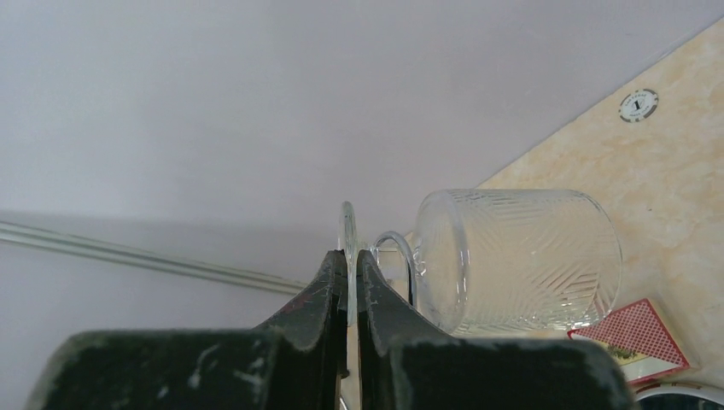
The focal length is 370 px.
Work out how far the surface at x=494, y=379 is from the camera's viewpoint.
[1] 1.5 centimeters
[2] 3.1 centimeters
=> 2
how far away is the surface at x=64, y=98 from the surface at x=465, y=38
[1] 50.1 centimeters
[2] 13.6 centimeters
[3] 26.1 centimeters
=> 1
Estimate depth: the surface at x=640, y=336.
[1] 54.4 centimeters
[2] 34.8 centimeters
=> 2
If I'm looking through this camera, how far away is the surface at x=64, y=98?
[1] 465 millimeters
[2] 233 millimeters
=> 1
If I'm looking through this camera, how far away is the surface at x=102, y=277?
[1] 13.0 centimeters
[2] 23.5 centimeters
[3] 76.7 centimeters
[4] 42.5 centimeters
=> 3
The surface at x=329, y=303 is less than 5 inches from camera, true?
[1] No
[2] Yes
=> 2
